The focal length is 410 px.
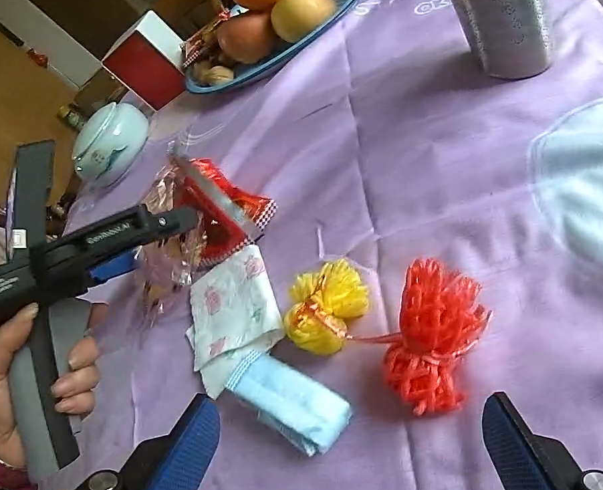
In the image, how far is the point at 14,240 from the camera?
0.211 meters

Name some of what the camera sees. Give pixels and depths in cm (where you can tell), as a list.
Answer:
- napkin [234,304]: 30.2 cm
- red mesh ball [434,335]

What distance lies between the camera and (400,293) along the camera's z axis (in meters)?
0.239

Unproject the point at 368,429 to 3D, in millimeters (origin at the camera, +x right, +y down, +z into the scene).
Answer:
(36, 102, 208)

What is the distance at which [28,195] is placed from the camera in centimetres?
22.5

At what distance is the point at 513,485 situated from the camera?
0.254 ft

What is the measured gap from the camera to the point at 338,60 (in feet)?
1.358

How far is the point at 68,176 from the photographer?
215.0cm

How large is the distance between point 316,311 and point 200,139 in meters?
0.349

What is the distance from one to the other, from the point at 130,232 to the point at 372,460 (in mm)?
197

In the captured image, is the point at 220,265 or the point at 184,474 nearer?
the point at 184,474

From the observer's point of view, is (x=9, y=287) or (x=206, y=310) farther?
(x=206, y=310)

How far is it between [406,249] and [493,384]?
0.333ft

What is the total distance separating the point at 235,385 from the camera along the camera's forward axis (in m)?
0.232

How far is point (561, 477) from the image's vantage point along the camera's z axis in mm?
62

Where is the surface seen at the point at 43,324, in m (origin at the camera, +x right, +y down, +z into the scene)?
(-0.167, 0.045, 0.222)

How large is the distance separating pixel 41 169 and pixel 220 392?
0.203 metres

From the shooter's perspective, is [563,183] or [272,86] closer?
[563,183]
